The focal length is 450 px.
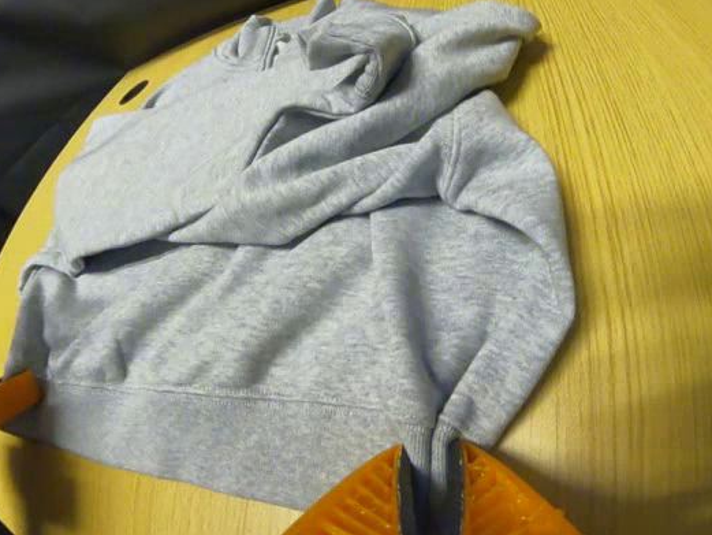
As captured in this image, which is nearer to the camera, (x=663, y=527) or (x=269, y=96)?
(x=663, y=527)

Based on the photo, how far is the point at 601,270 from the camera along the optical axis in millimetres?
157

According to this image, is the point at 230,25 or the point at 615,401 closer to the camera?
the point at 615,401

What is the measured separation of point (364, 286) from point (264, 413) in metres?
0.08

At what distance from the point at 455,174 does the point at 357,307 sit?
78mm

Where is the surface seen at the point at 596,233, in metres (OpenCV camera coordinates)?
(0.102, -0.017, 0.167)

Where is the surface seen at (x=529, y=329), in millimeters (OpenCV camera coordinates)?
(63, 26, 151)

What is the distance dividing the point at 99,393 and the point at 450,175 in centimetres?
24.0

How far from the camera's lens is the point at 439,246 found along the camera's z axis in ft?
0.61

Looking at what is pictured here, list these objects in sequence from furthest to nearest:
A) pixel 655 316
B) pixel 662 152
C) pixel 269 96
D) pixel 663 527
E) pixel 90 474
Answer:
pixel 269 96
pixel 90 474
pixel 662 152
pixel 655 316
pixel 663 527

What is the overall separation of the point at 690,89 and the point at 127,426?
1.279 ft

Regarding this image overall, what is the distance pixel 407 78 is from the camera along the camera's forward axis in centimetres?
20.5

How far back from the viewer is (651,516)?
10.0 centimetres

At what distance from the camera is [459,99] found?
208 millimetres

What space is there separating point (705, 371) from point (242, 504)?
7.87 inches

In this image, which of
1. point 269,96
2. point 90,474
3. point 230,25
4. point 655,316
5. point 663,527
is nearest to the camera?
point 663,527

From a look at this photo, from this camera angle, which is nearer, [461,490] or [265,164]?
[461,490]

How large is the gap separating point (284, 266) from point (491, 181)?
107 millimetres

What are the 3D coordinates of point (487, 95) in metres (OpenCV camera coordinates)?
(0.064, -0.101, 0.202)

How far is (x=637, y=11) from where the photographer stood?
242 millimetres

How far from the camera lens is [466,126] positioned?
0.596ft

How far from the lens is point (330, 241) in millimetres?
207

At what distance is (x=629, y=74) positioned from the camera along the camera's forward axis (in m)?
0.21
